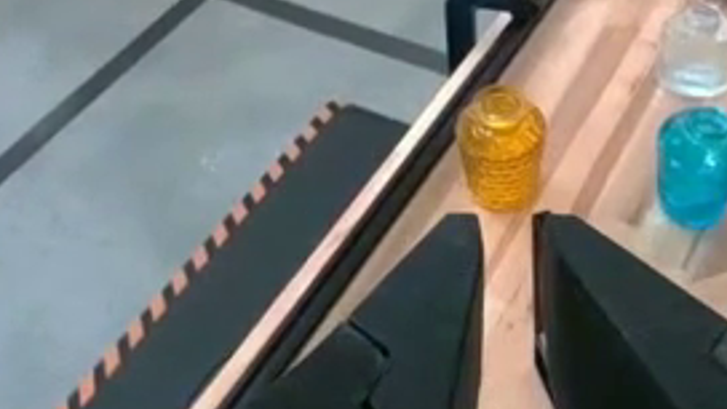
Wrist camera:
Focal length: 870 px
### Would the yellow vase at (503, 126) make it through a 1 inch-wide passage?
No.

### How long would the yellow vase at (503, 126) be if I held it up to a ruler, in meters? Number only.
0.106

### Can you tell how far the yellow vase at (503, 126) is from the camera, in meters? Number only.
0.679

